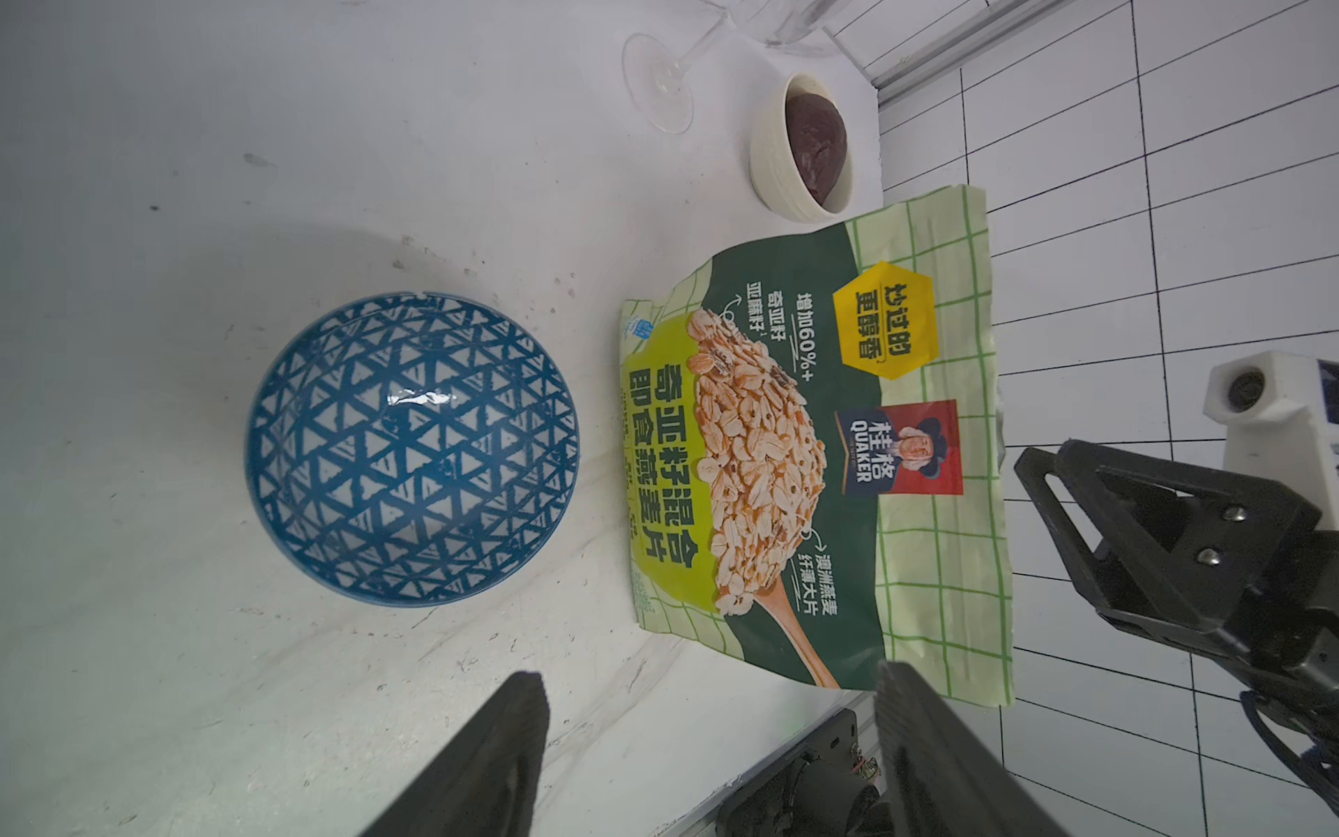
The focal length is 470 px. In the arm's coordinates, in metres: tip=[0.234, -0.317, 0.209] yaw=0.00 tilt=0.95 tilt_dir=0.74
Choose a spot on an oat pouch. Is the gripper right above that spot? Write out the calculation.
Oat pouch: at (816, 501)
Going straight down, the gripper lands at: (442, 578)
Offset right in the picture ≈ 0.138 m
Offset up in the picture ≈ 0.027 m
Picture right, in the arm's axes = (cos(yaw), sin(yaw)) = (cos(0.00), sin(0.00)) = (1.000, 0.000)
Picture up, in the arm's axes = (-sin(yaw), cos(yaw)) = (0.000, 1.000)
Move = offset right × picture right + offset up × picture up = 0.138 × (1.000, 0.000) + 0.027 × (0.000, 1.000) = (0.138, 0.027) m
Goal = tip + move = (0.234, -0.317) + (0.138, 0.027) = (0.372, -0.290) m
Length of the move = √(0.138² + 0.027²) = 0.141 m
Lined up (within 0.02 m)? 0.141 ≥ 0.02, so no
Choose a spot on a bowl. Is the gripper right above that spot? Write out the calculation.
Bowl: at (439, 495)
Going straight down, the gripper lands at: (442, 578)
Offset right in the picture ≈ -0.002 m
Offset up in the picture ≈ 0.032 m
Picture right, in the arm's axes = (cos(yaw), sin(yaw)) = (cos(0.00), sin(0.00)) = (1.000, 0.000)
Picture up, in the arm's axes = (-sin(yaw), cos(yaw)) = (0.000, 1.000)
Move = offset right × picture right + offset up × picture up = -0.002 × (1.000, 0.000) + 0.032 × (0.000, 1.000) = (-0.002, 0.032) m
Goal = tip + move = (0.234, -0.317) + (-0.002, 0.032) = (0.232, -0.285) m
Length of the move = √((-0.002)² + 0.032²) = 0.032 m
Lined up (within 0.02 m)? 0.032 ≥ 0.02, so no
